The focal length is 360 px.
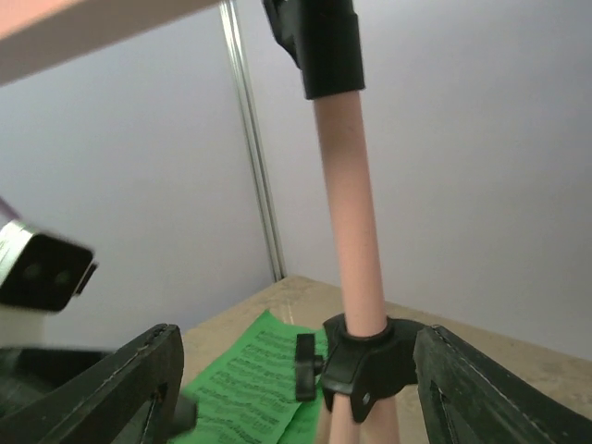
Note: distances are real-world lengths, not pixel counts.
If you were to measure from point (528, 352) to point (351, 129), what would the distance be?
0.569m

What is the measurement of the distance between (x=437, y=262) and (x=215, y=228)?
19.41 inches

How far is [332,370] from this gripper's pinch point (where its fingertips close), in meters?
0.072

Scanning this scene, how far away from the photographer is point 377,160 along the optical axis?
661mm

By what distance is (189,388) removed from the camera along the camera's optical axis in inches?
22.98

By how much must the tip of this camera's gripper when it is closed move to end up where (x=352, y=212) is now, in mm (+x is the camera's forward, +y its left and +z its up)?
(53, -22, 36)

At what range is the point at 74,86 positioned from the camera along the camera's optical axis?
63.5 cm

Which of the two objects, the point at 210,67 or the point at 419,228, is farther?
the point at 210,67

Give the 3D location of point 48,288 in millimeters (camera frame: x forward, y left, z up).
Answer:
(197, 136, -37)

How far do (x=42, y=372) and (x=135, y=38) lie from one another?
0.693 m

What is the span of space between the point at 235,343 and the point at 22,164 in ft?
1.573

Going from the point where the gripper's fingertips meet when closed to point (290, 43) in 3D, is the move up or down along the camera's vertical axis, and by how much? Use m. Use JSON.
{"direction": "up", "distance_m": 0.106}

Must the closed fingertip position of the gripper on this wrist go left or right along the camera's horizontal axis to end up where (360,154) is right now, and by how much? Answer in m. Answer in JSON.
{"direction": "right", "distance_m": 0.024}

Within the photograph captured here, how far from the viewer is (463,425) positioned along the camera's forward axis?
7.6 cm

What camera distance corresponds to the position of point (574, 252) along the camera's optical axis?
479mm

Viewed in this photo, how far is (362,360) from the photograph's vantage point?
0.157m

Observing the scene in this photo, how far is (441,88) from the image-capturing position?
0.538 m

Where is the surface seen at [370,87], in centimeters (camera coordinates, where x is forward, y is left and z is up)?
(62.4, -12.8, 22.9)

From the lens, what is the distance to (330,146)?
0.470ft

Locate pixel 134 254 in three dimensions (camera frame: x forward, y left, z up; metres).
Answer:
(0.732, 0.328, -0.070)

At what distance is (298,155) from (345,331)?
670 mm

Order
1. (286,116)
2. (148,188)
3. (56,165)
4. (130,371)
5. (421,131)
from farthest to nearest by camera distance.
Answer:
(286,116) → (148,188) → (56,165) → (421,131) → (130,371)

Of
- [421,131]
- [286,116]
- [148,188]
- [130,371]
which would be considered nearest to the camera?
[130,371]

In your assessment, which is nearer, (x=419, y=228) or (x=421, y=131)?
(x=421, y=131)

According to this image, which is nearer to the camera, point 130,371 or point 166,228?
point 130,371

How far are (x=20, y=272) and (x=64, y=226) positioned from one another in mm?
537

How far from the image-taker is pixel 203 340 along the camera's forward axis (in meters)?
0.721
